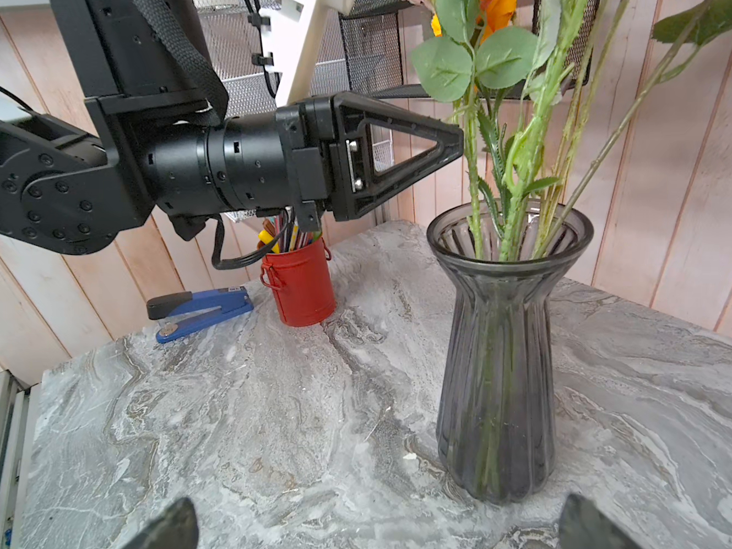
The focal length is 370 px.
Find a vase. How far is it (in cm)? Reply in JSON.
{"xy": [496, 398], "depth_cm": 26.8}
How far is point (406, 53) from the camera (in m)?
0.637
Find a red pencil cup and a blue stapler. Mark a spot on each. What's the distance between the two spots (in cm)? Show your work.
Red pencil cup: at (294, 274), depth: about 52.8 cm
Blue stapler: at (232, 304), depth: about 61.4 cm
Offset in the image plane: about 12.9 cm
Depth offset = 61.4 - 52.8 = 8.6 cm
Distance = sqrt(offset in the image plane^2 + depth offset^2) = sqrt(12.9^2 + 8.6^2) = 15.5 cm
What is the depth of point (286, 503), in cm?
34.2
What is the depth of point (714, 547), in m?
0.268
